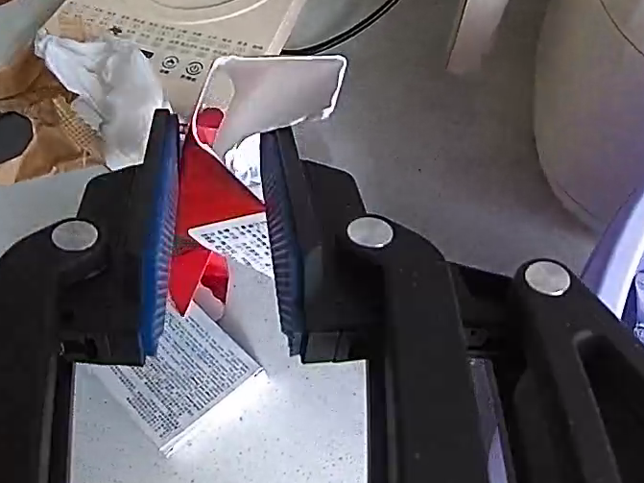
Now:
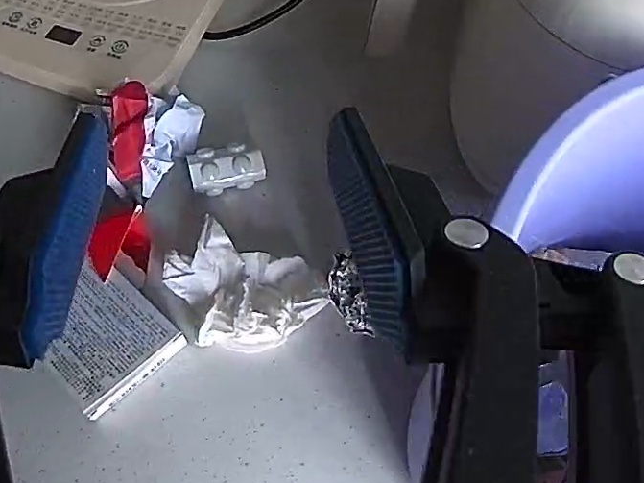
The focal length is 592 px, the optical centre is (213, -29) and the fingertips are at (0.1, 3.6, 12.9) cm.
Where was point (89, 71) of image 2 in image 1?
[163, 94]
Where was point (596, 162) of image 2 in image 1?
out of view
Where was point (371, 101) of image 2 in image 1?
[453, 122]
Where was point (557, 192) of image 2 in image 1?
out of view
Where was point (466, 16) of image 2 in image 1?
[548, 34]
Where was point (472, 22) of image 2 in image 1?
[557, 41]
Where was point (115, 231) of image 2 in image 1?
[194, 264]
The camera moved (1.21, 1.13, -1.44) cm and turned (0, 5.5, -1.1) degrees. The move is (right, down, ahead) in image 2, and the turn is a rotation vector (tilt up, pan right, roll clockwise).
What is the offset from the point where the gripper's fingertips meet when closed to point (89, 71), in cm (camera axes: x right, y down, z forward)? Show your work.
Same point in image 1: (163, 94)
Lens distortion: small
Without the rotation = (163, 94) rotated by (0, -5.5, 1.1) degrees = (103, 94)
Disparity in y = 94 - 71 = 23 px
Pixels from centre = 94 - (-29) = 123 px
Depth = (focal length * move down - pixels from centre * move ahead) / disparity = (592 * 1.13 - 123 * (-1.44)) / 23 = (668.96 - (-177.12)) / 23 = 846.08 / 23 = 36.8 cm
Right of the camera ~ -7.9 cm
Down from the camera ~ 6.4 cm
Offset = (right, down, depth) - fingertips = (-7.9, 6.4, 36.8) - (0.1, 3.6, 12.9) = (-8.0, 2.8, 23.9) cm
Is that point where the fingertips would close? no
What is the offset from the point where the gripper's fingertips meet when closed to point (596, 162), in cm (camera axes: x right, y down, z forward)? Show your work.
Same point in image 1: out of view, so can't triangulate
Depth by eye ~ 16.1 cm
Right of the camera ~ 12.9 cm
Down from the camera ~ 6.5 cm
Offset = (right, down, depth) - fingertips = (12.9, 6.5, 16.1) - (0.1, 3.6, 12.9) = (12.8, 2.9, 3.2) cm
Is that point where the fingertips would close? no
